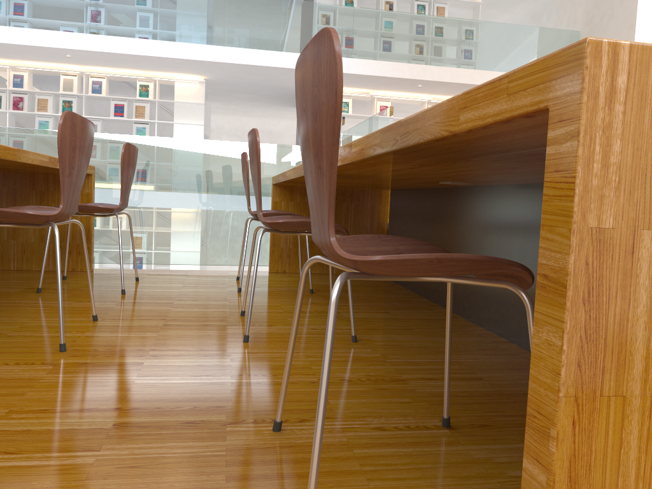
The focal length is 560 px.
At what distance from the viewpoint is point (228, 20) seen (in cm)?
796

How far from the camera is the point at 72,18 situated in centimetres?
761

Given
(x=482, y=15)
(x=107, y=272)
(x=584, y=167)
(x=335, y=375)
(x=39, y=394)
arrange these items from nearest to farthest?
(x=584, y=167) → (x=39, y=394) → (x=335, y=375) → (x=107, y=272) → (x=482, y=15)

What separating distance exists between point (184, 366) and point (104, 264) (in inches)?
333

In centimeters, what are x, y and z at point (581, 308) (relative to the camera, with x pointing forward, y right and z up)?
(47, 21, -5)

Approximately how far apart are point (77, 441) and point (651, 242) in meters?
1.00

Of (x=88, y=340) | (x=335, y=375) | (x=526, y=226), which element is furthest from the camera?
(x=526, y=226)

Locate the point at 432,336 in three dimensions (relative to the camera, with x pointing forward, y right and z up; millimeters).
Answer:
(2028, 383, -330)

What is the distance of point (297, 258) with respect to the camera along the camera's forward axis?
3.60 meters

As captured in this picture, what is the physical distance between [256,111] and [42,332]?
10.9m

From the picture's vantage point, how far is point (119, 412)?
1197mm

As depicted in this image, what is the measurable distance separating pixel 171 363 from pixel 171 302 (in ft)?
3.03

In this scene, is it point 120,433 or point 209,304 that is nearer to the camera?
point 120,433

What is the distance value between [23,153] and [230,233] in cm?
156

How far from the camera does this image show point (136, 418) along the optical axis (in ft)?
3.84

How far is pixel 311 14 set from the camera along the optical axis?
8.15 metres

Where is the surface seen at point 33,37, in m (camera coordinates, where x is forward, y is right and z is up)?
(7.44, -3.86, 2.72)

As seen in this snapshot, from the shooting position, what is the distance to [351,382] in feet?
4.81

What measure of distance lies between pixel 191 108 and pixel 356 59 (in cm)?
277

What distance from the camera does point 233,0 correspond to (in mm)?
7946

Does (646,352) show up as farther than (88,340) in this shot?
No

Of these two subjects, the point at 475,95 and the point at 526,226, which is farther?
the point at 526,226

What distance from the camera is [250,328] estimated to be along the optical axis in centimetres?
202
